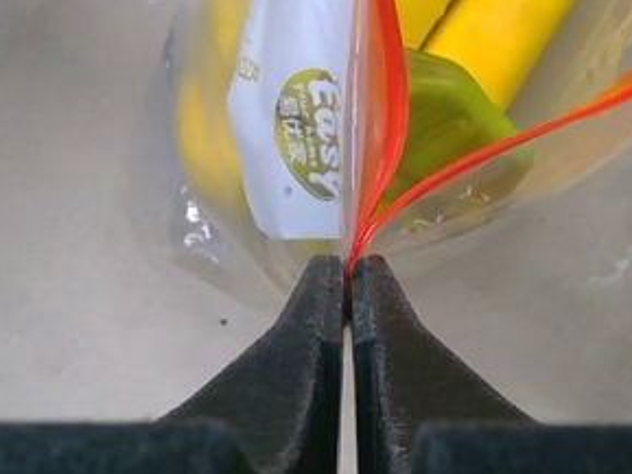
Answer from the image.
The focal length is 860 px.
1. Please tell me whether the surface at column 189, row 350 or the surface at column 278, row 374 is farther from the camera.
surface at column 189, row 350
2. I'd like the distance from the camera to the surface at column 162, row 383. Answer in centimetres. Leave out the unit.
34.5
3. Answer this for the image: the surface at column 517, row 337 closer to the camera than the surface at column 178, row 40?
yes
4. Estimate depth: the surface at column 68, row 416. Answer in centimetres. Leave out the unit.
35.0
